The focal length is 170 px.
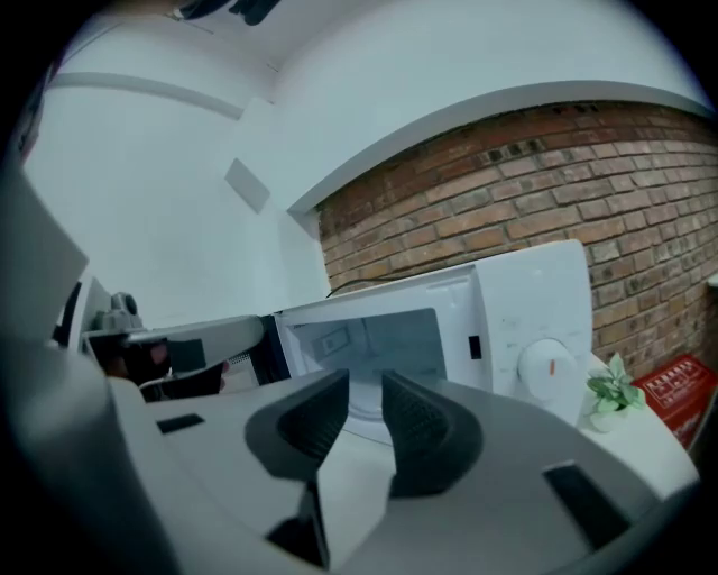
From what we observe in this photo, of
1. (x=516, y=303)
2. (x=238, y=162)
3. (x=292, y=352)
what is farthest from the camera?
(x=238, y=162)

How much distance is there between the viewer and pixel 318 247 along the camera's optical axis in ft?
2.422

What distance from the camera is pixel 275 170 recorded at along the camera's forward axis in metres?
0.599

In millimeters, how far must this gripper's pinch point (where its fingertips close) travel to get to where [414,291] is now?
93

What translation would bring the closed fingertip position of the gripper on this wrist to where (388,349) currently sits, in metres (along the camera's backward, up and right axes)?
(-0.385, -0.140, 0.088)

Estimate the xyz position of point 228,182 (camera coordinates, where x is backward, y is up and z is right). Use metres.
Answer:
(-0.572, 0.464, -0.599)

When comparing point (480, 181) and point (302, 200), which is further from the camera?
point (302, 200)

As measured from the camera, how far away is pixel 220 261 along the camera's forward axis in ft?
1.722

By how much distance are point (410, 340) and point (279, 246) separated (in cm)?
55.8

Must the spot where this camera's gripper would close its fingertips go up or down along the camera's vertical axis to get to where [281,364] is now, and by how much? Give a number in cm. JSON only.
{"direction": "down", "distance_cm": 10.1}

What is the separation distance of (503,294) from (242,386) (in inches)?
15.49

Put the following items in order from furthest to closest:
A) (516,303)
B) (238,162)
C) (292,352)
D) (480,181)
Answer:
1. (238,162)
2. (480,181)
3. (292,352)
4. (516,303)

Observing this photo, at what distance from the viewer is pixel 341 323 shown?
472 mm

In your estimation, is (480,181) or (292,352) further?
(480,181)

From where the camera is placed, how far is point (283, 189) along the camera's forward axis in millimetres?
621

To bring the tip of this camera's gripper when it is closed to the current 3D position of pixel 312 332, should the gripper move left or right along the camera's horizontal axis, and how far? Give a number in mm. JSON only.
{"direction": "left", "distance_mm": 107}

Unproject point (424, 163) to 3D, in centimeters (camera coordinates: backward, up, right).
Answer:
(-46.8, 40.3, 20.6)

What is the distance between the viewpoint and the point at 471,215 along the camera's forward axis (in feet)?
1.360

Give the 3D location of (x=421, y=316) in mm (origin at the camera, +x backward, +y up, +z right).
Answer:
(-427, -79, 155)

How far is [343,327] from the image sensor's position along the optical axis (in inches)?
18.91

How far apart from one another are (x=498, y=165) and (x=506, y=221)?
173 mm

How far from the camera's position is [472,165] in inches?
15.32

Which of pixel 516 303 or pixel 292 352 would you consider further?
pixel 292 352

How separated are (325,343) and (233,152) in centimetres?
94.0

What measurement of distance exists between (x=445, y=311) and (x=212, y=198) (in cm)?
87.9

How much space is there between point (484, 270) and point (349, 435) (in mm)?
328

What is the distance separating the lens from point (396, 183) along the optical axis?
1.737ft
